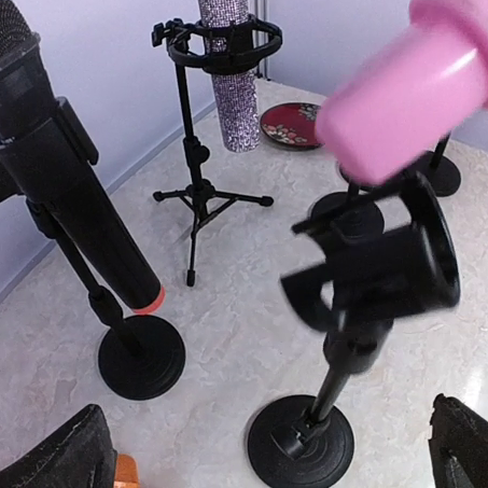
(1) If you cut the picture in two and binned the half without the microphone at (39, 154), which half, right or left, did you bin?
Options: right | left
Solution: right
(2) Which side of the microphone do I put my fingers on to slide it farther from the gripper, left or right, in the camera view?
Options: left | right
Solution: right
